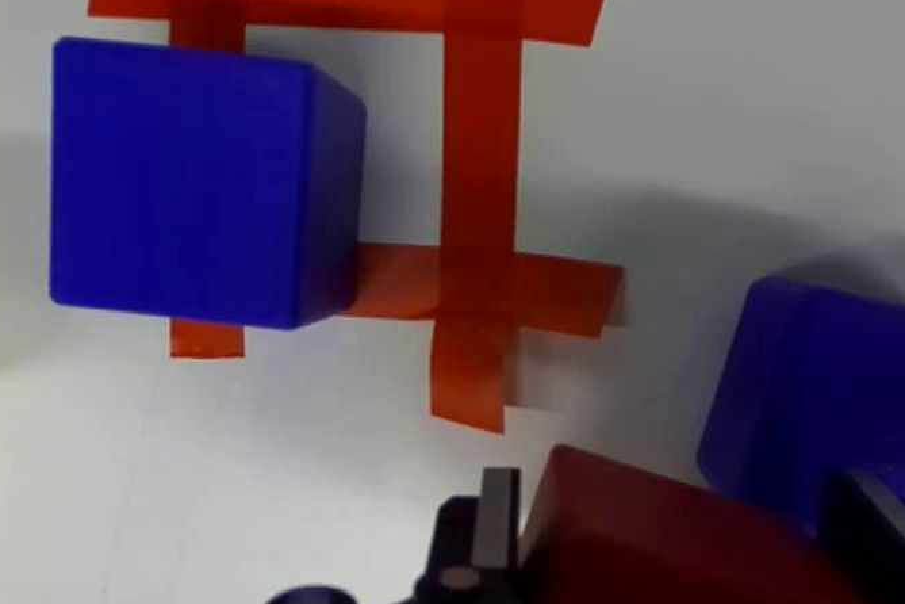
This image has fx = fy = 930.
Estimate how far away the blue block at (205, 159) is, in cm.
17.1
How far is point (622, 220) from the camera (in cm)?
21.9
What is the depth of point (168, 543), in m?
0.241
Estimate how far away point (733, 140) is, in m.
0.214
